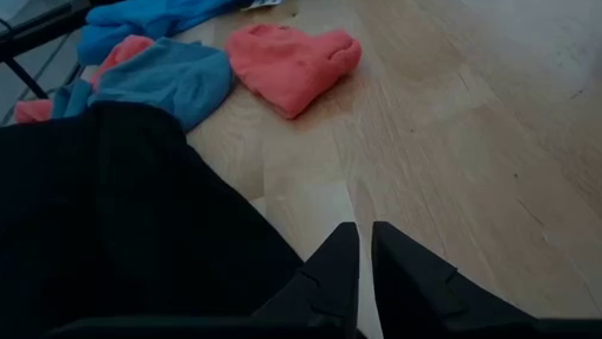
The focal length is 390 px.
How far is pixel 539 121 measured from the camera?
0.559 ft

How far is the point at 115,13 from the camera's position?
40.8cm

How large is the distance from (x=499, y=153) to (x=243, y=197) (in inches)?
5.05

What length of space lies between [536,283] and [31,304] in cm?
15.9

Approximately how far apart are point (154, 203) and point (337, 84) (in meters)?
0.135

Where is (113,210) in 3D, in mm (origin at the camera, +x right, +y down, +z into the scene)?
(-74, 16, 155)

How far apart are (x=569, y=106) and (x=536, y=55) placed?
0.144 feet

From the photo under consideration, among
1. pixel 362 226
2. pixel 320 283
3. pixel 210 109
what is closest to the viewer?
pixel 320 283

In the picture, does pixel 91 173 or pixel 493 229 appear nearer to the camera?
pixel 493 229

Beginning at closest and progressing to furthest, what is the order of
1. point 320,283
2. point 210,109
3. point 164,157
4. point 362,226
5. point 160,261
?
point 320,283 → point 160,261 → point 362,226 → point 164,157 → point 210,109

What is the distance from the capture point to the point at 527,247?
0.136 m

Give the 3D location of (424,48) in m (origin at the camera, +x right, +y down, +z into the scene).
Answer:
(0.079, -0.077, 0.240)

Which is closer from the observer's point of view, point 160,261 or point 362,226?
point 160,261

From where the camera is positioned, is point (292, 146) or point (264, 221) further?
point (292, 146)

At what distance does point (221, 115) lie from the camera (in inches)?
10.66

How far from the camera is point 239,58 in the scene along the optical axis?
0.938ft

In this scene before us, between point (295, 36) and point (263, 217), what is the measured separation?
0.155 meters

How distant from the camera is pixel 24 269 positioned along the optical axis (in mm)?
125

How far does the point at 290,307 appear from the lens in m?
0.060

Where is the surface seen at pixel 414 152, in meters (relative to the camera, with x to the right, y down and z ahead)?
(0.056, -0.008, 0.186)

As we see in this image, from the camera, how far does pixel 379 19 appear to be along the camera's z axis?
28.4 cm

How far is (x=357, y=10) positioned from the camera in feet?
1.006

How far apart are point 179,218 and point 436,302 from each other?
132 mm
